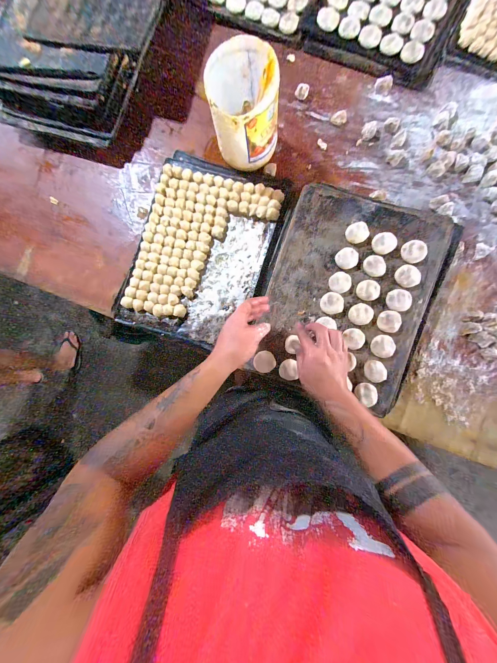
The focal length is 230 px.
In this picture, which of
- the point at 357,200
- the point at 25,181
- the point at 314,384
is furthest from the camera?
the point at 25,181

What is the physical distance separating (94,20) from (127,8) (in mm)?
81

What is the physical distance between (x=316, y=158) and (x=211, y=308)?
46.3 cm

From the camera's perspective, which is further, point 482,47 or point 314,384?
point 482,47

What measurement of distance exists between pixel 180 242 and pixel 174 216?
66mm

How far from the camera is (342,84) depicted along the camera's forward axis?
22.64 inches

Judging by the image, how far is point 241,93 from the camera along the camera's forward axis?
0.51 meters

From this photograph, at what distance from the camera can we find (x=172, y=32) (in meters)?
0.55

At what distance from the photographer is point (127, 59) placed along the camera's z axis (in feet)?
1.79

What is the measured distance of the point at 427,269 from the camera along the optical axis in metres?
0.49

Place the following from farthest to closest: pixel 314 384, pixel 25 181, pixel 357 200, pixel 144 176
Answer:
1. pixel 25 181
2. pixel 144 176
3. pixel 357 200
4. pixel 314 384

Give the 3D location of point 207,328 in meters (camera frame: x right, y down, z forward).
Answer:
(-0.105, -0.007, 0.579)

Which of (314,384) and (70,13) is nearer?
(314,384)

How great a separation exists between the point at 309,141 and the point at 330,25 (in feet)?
0.89

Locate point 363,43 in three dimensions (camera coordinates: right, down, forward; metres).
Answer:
(0.280, -0.700, 0.554)

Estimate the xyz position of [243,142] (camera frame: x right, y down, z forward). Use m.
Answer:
(-0.012, -0.404, 0.486)

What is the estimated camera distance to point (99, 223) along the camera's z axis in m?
0.65

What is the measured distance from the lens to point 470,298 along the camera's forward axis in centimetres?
53.4

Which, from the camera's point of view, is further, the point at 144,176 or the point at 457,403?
the point at 144,176

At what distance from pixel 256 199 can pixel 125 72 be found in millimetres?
445

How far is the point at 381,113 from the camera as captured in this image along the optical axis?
21.99 inches

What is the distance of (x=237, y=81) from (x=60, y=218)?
1.888ft

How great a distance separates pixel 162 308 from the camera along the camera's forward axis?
1.880 ft
